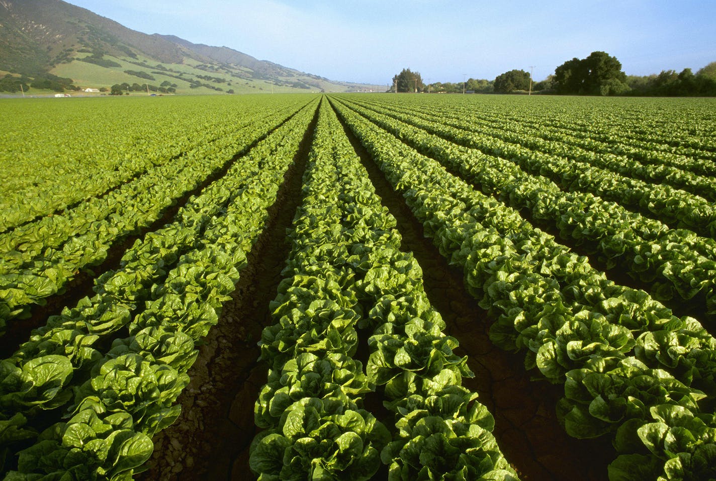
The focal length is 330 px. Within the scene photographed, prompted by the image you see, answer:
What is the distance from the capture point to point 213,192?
9.30 meters

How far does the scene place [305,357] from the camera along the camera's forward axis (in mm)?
3332

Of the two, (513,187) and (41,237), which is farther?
(513,187)

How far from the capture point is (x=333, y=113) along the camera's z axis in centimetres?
3906

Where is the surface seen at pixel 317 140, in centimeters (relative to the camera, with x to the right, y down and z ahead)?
(-221, -539, 1764)

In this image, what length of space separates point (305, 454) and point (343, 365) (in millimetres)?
880

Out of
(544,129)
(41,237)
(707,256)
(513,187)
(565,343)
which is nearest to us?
(565,343)

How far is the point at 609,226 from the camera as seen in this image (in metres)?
6.44

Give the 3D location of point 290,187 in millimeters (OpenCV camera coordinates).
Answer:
(-2631, -2073, 12734)

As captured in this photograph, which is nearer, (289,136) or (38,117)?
(289,136)

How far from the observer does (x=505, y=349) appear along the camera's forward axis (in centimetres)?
433

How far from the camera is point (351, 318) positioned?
3.92 metres

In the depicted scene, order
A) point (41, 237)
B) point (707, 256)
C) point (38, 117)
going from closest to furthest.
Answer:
point (707, 256) → point (41, 237) → point (38, 117)

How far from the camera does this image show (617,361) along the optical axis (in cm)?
320

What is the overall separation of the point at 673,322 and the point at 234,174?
11.9m

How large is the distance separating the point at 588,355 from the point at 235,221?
6.59 metres

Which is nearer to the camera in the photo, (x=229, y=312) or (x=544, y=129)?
(x=229, y=312)

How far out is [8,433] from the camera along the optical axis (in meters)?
2.88

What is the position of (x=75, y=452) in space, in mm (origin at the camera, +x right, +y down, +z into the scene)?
(-2275, 1707, 2633)

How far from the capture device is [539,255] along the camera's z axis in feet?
18.0

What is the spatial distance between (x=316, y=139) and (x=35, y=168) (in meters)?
13.2

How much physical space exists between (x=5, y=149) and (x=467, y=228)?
26.4m

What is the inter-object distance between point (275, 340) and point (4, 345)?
498 cm
